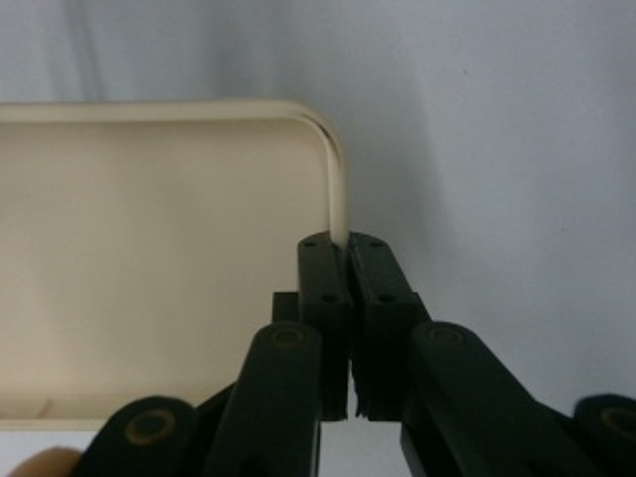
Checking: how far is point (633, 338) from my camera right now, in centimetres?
12
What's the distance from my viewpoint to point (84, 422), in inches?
6
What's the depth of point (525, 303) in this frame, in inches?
5
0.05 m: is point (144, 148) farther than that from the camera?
yes
